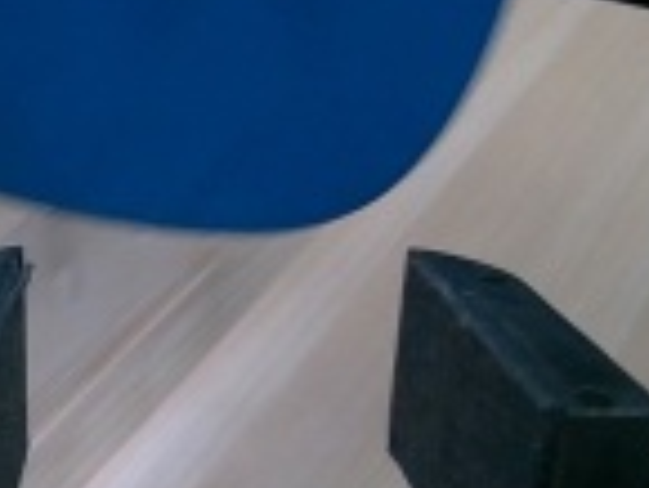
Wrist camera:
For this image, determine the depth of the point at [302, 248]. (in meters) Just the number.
0.35
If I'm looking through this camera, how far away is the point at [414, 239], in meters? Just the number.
0.36
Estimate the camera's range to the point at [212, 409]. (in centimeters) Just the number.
30
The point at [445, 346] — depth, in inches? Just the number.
4
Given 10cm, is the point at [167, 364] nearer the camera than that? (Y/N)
N
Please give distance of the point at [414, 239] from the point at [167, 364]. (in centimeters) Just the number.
10
